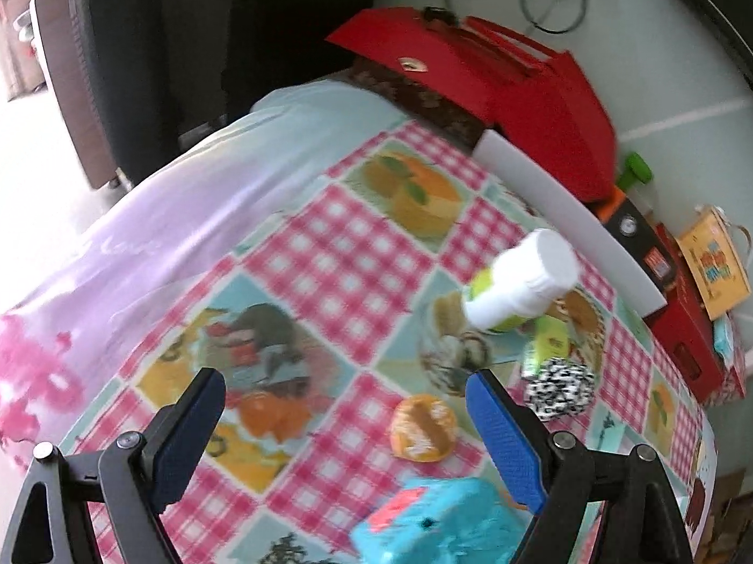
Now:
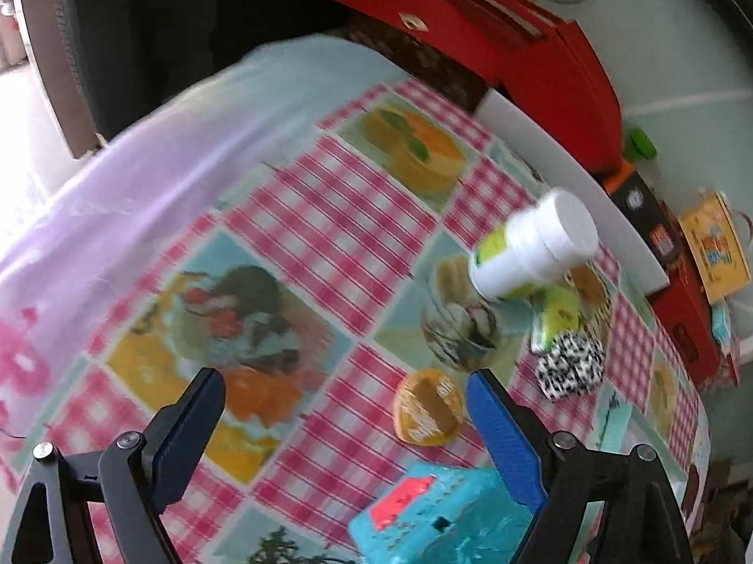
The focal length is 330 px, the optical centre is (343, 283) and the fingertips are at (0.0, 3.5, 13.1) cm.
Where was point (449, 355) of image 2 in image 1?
[444, 381]
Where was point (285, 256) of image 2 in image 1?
[297, 295]
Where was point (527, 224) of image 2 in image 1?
[511, 262]
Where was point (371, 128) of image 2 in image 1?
[373, 175]
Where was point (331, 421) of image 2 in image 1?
[337, 439]
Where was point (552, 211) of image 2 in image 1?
[534, 249]
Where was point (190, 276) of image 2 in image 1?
[213, 311]
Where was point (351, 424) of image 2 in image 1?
[355, 442]
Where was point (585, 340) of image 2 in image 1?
[573, 365]
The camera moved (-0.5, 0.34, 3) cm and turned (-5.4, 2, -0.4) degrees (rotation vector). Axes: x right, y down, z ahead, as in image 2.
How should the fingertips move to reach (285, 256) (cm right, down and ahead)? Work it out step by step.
Same point in image 1: (297, 295)
Lens distortion: small
With the camera's turn undone = (297, 295) rotated by (5.4, -2, 0.4) degrees = (285, 263)
Parallax in y = 263 − 256 = 7 px, too small to triangulate
Estimated depth ≈ 21.4 cm
Right of the camera = (x − centre x) × depth ÷ focal length = (285 − 343) × 21.4 ÷ 330 = -3.8 cm
Down from the camera = (y − centre y) × depth ÷ focal length = (256 − 283) × 21.4 ÷ 330 = -1.8 cm
From the fingertips = (right, down, depth) − fingertips = (-3.8, -1.8, 21.4) − (0.0, 3.5, 13.1) = (-3.8, -5.3, 8.3) cm
Would closing now pinch that exact spot? no
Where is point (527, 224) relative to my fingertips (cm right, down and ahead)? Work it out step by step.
Same point in image 1: (511, 262)
Lens distortion: too large to triangulate
Estimated depth ≈ 19.0 cm
Right of the camera ≈ 12.1 cm
Down from the camera ≈ -3.9 cm
From the fingertips = (right, down, depth) − fingertips = (12.1, -3.9, 19.0) − (0.0, 3.5, 13.1) = (12.1, -7.4, 5.9) cm
Would closing now pinch that exact spot? no
